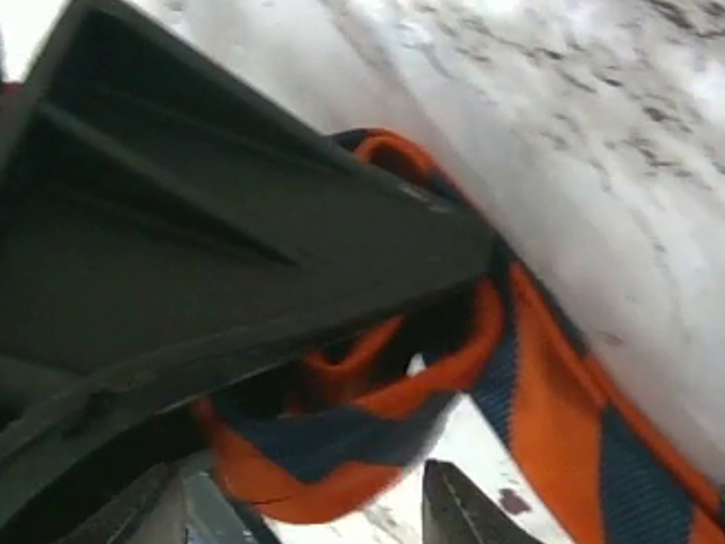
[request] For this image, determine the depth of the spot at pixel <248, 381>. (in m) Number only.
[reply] 0.166
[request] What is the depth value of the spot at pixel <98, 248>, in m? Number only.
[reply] 0.132
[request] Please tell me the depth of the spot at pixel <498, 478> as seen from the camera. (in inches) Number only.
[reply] 7.9
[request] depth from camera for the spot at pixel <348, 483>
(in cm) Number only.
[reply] 15.7
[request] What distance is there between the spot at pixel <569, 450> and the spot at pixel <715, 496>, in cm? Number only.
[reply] 2.7
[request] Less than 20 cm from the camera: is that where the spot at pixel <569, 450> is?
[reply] yes
